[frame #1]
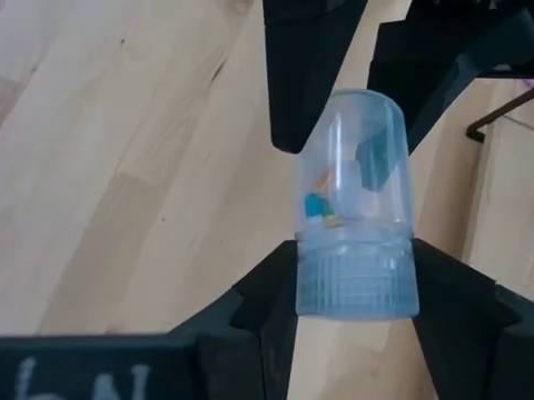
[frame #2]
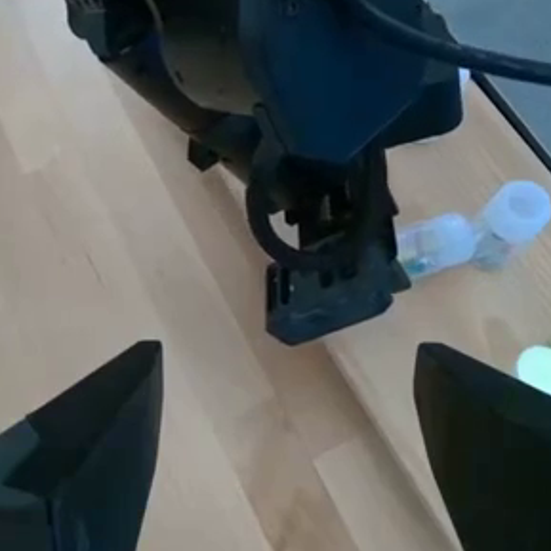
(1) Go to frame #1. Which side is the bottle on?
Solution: right
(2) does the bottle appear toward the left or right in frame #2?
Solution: right
